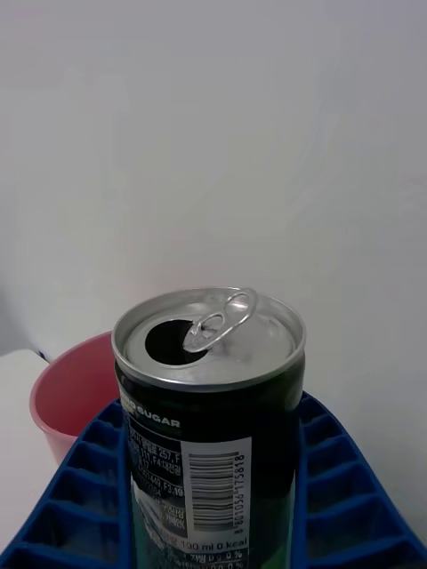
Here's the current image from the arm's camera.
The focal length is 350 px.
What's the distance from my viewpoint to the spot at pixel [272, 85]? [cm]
21.6 cm.
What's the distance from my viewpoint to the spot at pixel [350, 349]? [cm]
24.9 cm.
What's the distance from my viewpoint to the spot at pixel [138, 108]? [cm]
29.9 cm.
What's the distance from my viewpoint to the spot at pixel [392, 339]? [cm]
22.5 cm.
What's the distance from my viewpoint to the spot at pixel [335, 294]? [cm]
24.1 cm.
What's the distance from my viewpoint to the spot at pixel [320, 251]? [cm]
23.7 cm.
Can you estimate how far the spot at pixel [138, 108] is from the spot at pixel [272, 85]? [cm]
13.3 cm.
